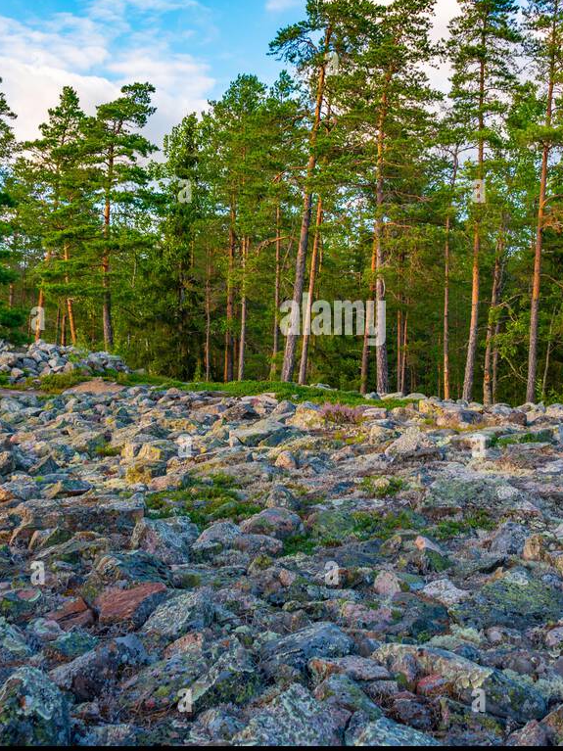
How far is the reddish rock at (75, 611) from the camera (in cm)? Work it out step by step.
Endpoints: (48, 615), (95, 615)
Actual size ≈ 34.1 cm
Apparent size = 95 - 48 = 47 px
Focal length ≈ 680 px
Depth = focal length · actual size / apparent size = 680 · 34.1 / 47 = 493.4 cm
